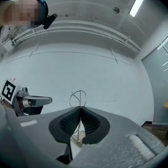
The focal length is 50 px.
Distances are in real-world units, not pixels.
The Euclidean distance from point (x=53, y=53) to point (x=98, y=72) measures 43.8 inches.
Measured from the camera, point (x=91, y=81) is 34.4 inches away.
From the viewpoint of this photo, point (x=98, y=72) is 37.9 inches away.
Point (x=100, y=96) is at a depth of 31.9 inches.
